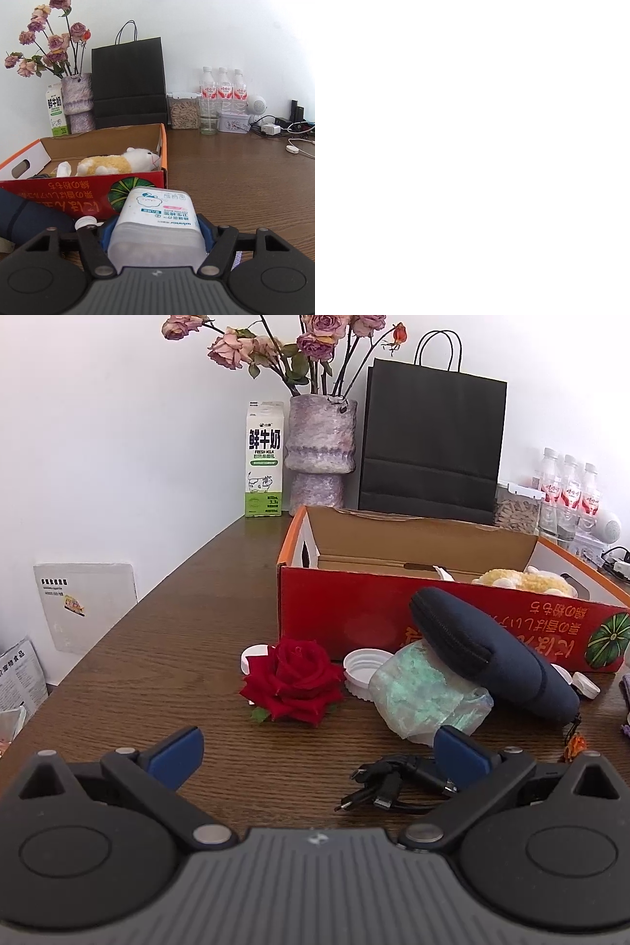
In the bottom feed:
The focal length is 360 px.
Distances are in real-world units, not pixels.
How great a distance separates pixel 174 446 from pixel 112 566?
380 mm

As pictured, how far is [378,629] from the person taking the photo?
247 millimetres

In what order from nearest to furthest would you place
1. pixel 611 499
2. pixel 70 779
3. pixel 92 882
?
pixel 92 882 < pixel 70 779 < pixel 611 499

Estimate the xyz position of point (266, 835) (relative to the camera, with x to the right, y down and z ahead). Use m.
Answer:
(-0.009, 0.037, 0.058)

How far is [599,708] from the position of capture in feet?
0.73

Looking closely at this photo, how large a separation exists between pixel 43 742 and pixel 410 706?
0.22 metres

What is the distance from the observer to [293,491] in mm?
663

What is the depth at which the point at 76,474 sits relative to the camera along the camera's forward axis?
75.5 centimetres

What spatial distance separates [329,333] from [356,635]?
0.49 m

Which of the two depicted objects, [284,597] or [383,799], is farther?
[284,597]

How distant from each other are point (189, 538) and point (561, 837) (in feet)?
2.92

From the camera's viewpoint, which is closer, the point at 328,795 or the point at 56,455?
the point at 328,795

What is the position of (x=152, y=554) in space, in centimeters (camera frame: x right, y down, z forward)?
(-41.6, -19.4, 85.4)

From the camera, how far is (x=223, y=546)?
0.51 m

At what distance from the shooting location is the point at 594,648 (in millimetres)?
247

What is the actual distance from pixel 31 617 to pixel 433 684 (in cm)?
136.6

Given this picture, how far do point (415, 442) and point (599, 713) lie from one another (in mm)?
542

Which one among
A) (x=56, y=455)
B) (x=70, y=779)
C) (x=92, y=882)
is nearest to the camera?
(x=92, y=882)

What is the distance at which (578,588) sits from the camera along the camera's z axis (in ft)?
1.10

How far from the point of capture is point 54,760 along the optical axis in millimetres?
75

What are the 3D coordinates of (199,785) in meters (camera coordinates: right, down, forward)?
(-0.059, 0.079, 0.167)

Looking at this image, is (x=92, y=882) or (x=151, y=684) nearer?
(x=92, y=882)

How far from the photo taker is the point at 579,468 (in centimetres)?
60.1
